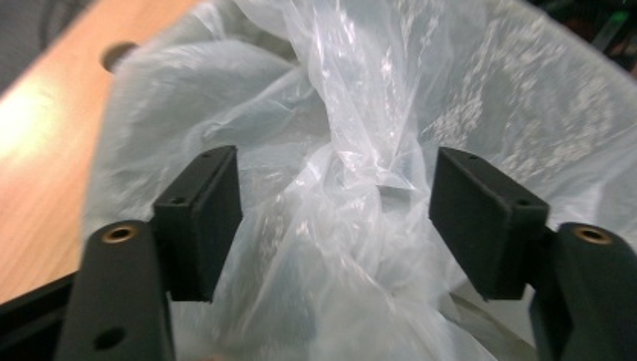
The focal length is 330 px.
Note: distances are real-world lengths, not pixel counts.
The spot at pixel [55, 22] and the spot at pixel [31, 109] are 125.9 cm apart.
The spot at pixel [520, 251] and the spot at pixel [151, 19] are 48.0 cm apart.
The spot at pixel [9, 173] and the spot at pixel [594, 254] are 43.4 cm apart.
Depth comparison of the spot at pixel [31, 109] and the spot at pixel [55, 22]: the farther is the spot at pixel [55, 22].
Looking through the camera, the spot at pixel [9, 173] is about 31.6 cm away.
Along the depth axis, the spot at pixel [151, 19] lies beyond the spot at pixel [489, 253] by 33.4 cm.
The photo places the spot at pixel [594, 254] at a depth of 6.4 cm.
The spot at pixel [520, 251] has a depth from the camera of 7.6 cm.
